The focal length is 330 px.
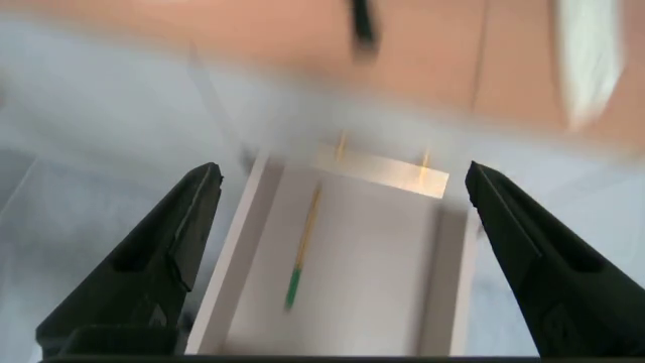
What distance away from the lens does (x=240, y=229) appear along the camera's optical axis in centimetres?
49.3

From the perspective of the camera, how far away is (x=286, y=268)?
0.618 m

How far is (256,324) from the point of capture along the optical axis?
23.08 inches

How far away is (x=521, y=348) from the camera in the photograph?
863 mm

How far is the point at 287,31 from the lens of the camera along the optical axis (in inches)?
10.59

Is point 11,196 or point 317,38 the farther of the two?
point 11,196

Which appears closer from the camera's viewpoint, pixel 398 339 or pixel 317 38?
pixel 317 38

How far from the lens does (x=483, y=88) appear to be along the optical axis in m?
0.249

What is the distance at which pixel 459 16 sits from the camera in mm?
278

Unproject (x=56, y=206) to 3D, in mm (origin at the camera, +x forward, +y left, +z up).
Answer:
(1027, 840, -77)

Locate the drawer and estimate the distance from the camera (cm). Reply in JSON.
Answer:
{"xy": [442, 292], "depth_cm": 52.6}

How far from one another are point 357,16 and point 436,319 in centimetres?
46.5

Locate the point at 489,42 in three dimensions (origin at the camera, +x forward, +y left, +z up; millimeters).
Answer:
(266, -137, 114)

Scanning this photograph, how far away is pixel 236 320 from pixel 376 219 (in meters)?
0.316

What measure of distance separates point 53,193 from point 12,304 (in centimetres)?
33.5

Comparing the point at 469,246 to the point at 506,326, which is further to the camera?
the point at 506,326

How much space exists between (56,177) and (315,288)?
3.245 feet

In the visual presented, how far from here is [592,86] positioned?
0.815 ft
